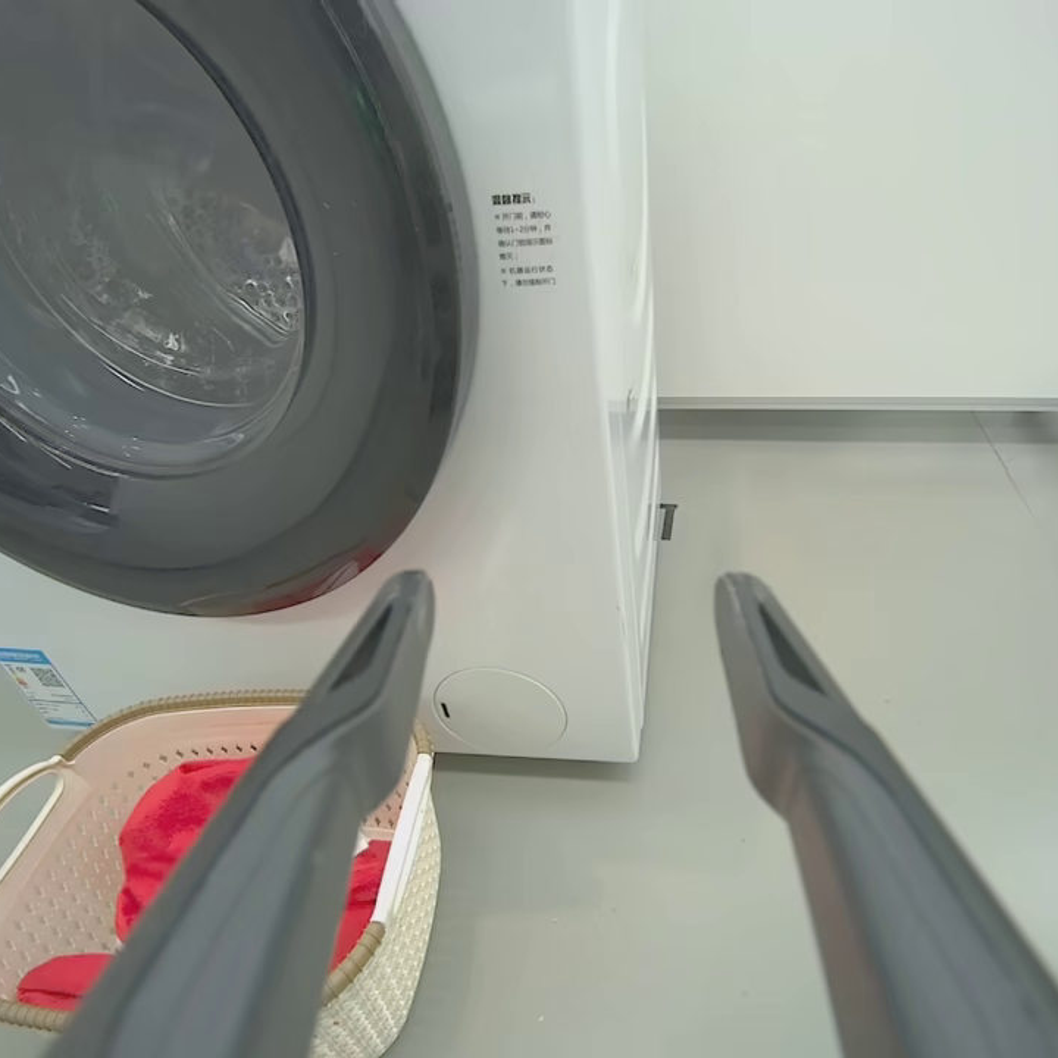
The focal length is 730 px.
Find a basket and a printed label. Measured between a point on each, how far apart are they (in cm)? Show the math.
Basket: pixel (25, 920), depth ≈ 41.5 cm
Printed label: pixel (522, 218), depth ≈ 31.3 cm
Gap across the image ≈ 46.5 cm
Depth gap = 41.5 - 31.3 = 10.2 cm
Straight-line distance = √(gap across the image² + depth gap²) = √(46.5² + 10.2²) = 47.6 cm
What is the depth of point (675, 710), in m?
0.588
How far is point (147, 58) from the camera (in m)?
0.328
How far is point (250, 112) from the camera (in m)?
0.293
